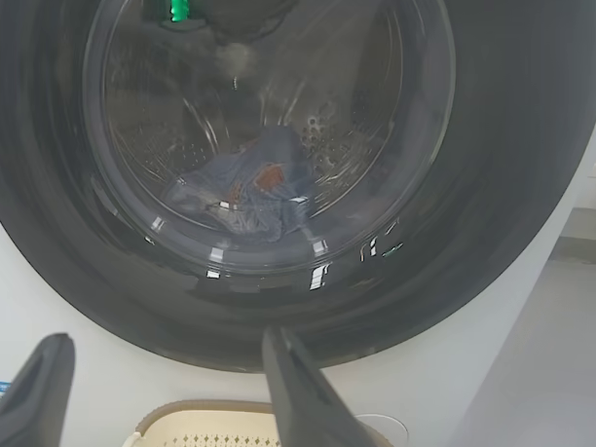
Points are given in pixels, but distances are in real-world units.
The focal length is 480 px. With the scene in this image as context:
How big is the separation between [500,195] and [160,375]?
1.246ft

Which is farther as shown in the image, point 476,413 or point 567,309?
point 567,309

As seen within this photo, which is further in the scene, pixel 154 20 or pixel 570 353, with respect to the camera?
pixel 570 353

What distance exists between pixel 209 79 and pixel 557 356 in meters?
0.955

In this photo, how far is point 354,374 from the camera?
0.556m

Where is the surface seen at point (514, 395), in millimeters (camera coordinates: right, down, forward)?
(382, 310, 911)

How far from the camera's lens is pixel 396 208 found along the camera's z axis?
18.09 inches

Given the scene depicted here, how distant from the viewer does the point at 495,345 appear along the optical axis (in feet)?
1.843

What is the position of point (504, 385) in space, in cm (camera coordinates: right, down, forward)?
(37.3, 29.8, 93.2)

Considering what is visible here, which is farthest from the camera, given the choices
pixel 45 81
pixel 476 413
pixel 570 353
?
pixel 570 353

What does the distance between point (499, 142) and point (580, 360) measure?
831mm

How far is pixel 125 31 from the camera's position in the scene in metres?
0.385

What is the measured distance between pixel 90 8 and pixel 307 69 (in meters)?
0.181

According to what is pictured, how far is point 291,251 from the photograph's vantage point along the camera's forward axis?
1.566 feet

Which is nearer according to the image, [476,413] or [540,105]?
[540,105]

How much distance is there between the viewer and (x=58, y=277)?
413 mm

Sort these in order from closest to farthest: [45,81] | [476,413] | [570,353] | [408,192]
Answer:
1. [45,81]
2. [408,192]
3. [476,413]
4. [570,353]

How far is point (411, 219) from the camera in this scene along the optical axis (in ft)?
1.482

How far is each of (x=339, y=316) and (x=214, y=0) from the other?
11.47 inches

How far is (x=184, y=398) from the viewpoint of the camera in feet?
1.762

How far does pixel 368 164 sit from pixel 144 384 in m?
0.342

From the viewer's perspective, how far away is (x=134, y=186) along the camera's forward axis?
0.440 m

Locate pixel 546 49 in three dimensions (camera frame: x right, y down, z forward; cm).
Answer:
(17.0, -12.0, 39.4)
